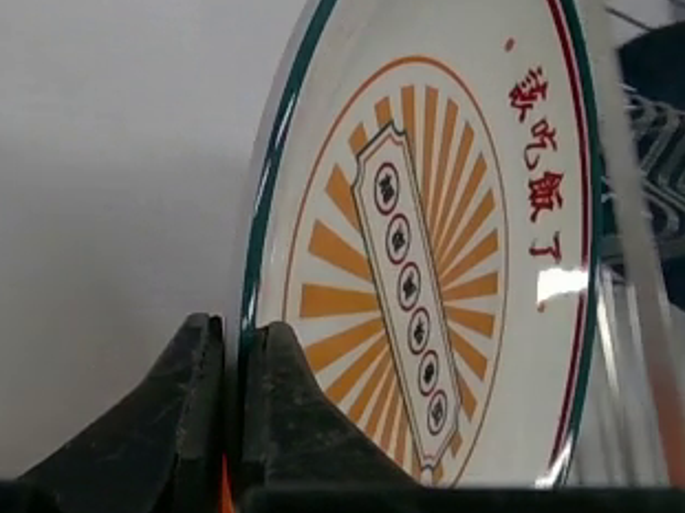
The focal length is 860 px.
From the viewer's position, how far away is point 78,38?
0.329 metres

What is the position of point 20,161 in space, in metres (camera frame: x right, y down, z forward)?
(-0.115, -0.034, 0.300)

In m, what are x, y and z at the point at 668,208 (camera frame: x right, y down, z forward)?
(0.197, -0.030, 0.537)

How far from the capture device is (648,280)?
1.327ft

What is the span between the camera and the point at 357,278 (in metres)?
0.200

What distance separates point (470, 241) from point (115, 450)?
0.534ft

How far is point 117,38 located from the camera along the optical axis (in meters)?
0.343

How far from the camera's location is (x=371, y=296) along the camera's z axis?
0.673 ft

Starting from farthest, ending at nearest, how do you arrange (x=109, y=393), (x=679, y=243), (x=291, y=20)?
(x=679, y=243) → (x=291, y=20) → (x=109, y=393)

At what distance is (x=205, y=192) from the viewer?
0.359 meters

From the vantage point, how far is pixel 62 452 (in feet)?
0.290

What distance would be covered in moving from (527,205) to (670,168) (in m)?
0.322

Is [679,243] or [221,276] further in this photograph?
[679,243]

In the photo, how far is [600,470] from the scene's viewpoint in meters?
0.529

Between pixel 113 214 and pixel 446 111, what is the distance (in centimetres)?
15.4

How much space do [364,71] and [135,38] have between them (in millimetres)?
187

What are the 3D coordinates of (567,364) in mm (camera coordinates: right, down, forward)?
(70, 34, 275)

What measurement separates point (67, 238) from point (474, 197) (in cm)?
15.3

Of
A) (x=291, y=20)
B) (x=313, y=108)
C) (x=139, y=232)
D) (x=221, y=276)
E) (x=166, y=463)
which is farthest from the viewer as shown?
(x=291, y=20)

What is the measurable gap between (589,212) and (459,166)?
66 mm

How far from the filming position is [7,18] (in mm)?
309

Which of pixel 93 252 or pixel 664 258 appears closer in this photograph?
pixel 93 252

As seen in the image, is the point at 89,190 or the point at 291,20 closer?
the point at 89,190
